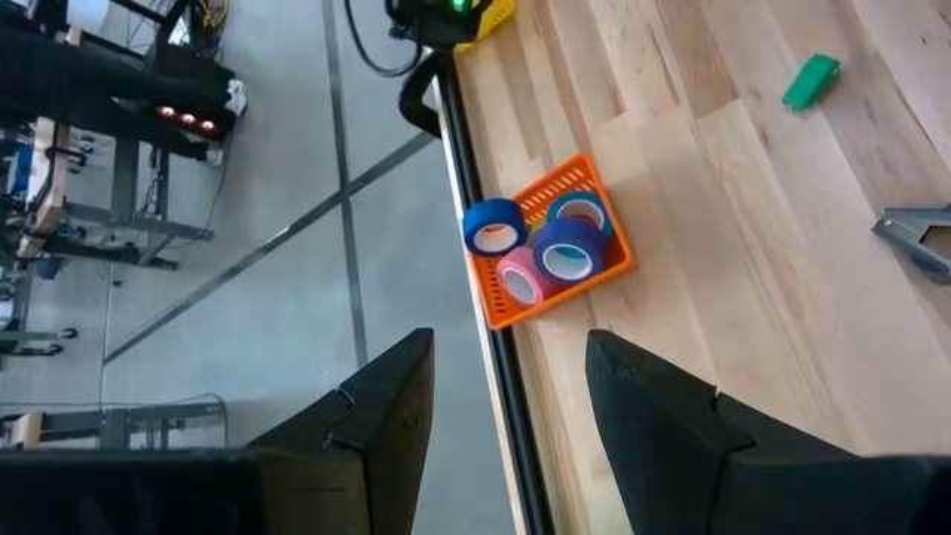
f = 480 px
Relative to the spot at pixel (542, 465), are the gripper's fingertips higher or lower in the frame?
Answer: Higher.
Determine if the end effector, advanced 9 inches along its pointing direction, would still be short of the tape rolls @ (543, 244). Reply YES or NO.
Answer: YES.
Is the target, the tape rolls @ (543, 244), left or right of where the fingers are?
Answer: Right.
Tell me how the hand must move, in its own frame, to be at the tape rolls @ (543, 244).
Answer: Right by 1.7 inches / down by 2.5 inches / forward by 11.7 inches.
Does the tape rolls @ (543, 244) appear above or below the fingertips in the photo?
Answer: Above.
